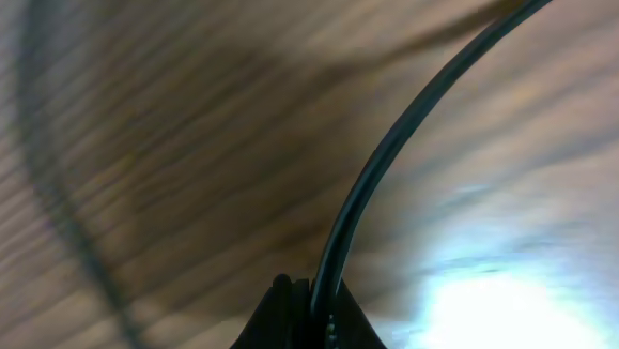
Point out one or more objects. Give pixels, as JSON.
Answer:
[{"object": "black cable", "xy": [393, 139]}]

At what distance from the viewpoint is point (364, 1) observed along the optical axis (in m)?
0.098

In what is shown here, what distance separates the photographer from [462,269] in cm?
10.3

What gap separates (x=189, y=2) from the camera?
104mm

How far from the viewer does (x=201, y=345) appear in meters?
0.115

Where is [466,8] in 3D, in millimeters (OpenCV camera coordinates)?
(44, -46, 95)

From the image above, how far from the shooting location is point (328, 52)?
10.1cm

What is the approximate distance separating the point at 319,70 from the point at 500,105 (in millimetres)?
52

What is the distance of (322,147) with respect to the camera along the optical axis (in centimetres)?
10.4

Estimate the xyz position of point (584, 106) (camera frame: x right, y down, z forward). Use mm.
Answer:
(76, -19, 95)

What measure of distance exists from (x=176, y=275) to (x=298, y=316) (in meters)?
0.053

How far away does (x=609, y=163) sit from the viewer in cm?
9.6

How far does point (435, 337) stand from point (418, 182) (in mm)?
48

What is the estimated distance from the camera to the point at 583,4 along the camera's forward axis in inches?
3.63

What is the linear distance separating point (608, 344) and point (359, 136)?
94 millimetres
